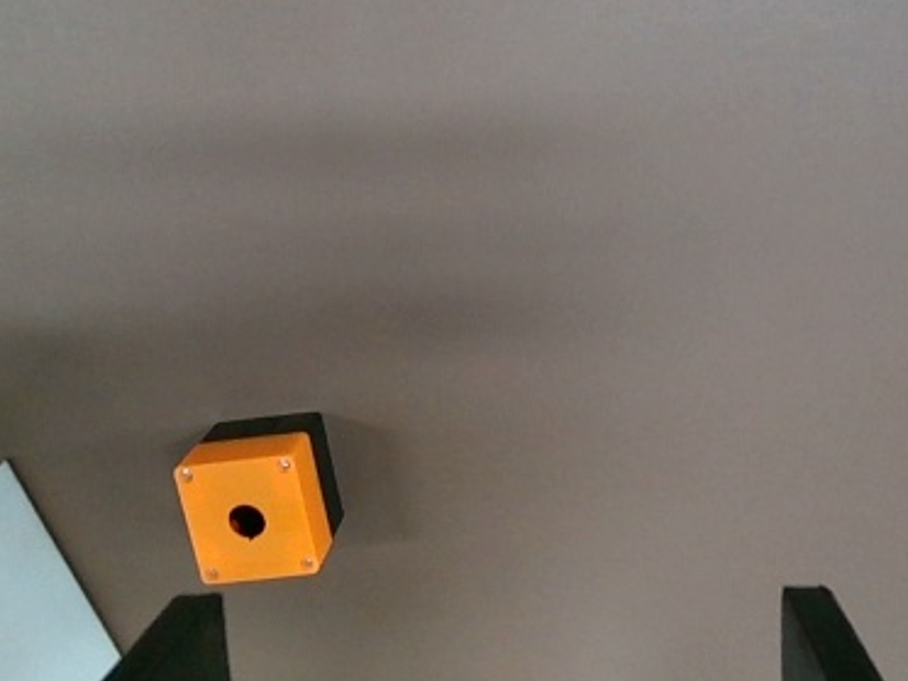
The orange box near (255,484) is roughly 0.088 metres across.
